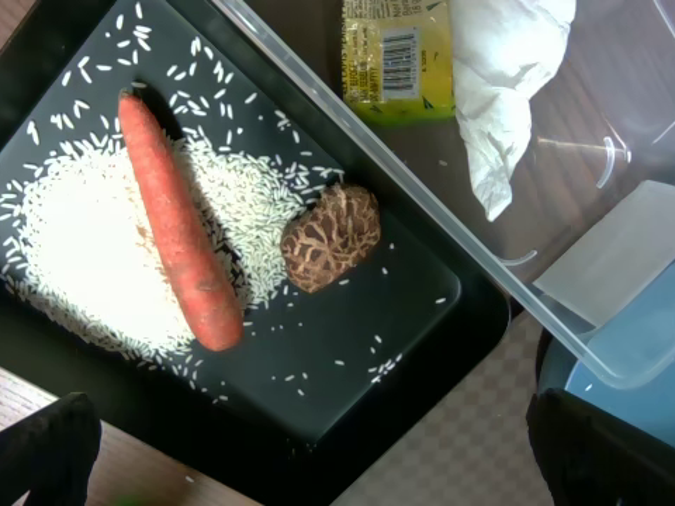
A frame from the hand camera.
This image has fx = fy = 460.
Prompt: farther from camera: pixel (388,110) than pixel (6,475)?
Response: yes

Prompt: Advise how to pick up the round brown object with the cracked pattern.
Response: Grip gently around its sides.

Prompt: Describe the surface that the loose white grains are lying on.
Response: The grains are spread over a dark, flat tray with raised edges.

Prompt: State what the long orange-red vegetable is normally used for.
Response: It is normally eaten, either raw or cooked.

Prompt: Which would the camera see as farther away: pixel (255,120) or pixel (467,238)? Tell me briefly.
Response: Pixel (255,120) is more distant.

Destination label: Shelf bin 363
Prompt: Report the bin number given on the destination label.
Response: The destination label gives bin number 363.

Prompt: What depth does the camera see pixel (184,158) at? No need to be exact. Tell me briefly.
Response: Close to 23 cm.

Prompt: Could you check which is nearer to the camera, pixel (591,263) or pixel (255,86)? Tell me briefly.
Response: Pixel (255,86) is in front.

